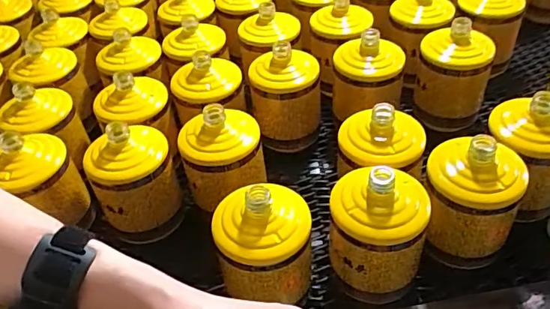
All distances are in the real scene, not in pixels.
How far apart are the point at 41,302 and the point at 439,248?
39.9 centimetres

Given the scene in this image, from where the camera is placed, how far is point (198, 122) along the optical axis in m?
0.582

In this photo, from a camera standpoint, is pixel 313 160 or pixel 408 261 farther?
pixel 313 160

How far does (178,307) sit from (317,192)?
419mm

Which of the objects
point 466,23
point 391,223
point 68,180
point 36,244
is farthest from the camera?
point 466,23

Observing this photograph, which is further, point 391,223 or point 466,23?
point 466,23

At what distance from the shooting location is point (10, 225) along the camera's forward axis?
314 mm

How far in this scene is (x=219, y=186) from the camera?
0.576 meters

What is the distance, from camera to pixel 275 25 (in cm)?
75.4

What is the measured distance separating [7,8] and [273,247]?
2.362ft

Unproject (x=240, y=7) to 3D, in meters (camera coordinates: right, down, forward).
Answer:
(-0.061, -0.257, 0.856)

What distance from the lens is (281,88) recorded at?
66.0cm

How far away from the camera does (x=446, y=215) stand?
1.624ft

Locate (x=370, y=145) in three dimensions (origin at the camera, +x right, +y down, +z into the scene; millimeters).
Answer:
(107, -10, 544)

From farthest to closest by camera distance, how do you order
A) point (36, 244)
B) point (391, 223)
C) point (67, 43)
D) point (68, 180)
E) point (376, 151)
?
point (67, 43) → point (68, 180) → point (376, 151) → point (391, 223) → point (36, 244)

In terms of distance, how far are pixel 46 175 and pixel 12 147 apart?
50mm

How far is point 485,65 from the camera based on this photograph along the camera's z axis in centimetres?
67.4

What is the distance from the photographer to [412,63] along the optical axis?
775 mm

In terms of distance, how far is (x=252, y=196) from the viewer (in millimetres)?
478

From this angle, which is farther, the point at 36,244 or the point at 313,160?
the point at 313,160

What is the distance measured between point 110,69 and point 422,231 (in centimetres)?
50.3

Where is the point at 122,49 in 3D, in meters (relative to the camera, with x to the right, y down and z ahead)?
(-0.224, -0.154, 0.715)

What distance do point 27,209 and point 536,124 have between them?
50.7 centimetres
